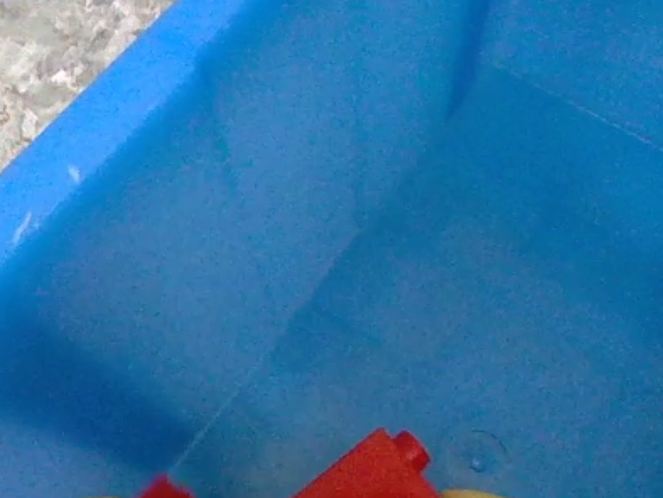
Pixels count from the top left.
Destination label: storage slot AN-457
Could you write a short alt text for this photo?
A close view down into a blue plastic container, with a red object at the bottom edge of the frame.
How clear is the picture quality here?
The image is a bit soft and grainy, with fine details blurred.
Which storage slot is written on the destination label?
AN-457
Which is the far one, the surface at (417, 124) or the bin at (73, 328)?
surface at (417, 124)
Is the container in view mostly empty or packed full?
Mostly empty
